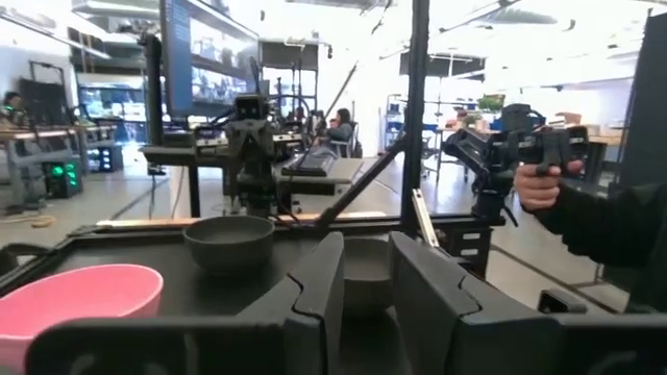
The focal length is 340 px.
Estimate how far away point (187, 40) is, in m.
1.181
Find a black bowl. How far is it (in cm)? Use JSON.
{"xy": [227, 244], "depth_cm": 52.2}
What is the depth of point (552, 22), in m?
4.598
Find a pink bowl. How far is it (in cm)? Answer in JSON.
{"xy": [109, 291], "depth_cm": 42.2}
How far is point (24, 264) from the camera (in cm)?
56.2
